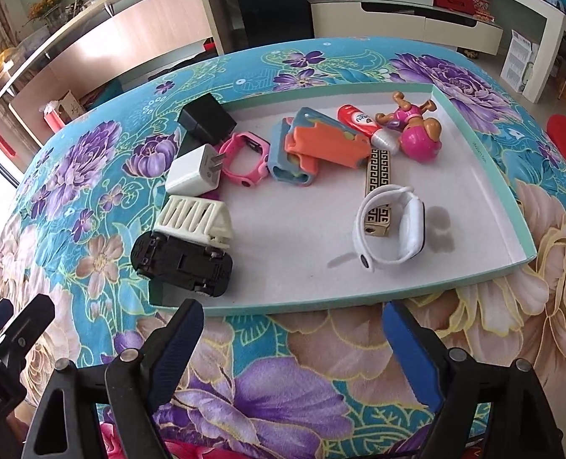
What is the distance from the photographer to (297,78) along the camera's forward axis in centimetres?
32.1

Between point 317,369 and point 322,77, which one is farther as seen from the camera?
point 322,77

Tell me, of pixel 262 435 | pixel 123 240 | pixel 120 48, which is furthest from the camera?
pixel 120 48

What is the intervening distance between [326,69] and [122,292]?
382 millimetres

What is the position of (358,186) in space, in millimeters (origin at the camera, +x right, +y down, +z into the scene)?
(64, -37, 211)

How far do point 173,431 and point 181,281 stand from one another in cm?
11.9

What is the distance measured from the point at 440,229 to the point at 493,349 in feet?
0.347

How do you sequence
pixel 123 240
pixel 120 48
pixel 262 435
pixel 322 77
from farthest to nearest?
pixel 120 48 > pixel 322 77 > pixel 123 240 > pixel 262 435

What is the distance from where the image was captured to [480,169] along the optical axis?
18.8 centimetres

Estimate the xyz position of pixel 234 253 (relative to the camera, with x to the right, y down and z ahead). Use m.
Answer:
(-0.038, 0.019, 0.200)

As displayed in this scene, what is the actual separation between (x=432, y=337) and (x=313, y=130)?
0.560ft

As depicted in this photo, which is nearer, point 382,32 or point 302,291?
point 302,291

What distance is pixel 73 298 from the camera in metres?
0.204

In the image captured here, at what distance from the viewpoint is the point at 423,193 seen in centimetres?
19.6

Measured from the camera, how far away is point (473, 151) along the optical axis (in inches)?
7.62

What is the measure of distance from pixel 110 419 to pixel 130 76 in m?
1.970

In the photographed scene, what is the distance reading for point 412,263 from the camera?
0.171 m

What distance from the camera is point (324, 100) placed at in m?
0.268

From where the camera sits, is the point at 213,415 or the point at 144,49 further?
the point at 144,49

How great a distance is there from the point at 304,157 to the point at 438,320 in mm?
164

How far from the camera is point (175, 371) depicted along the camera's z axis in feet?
0.255

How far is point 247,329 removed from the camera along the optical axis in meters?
0.171

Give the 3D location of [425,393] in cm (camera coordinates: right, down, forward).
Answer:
(4.6, 5.3, 6.2)
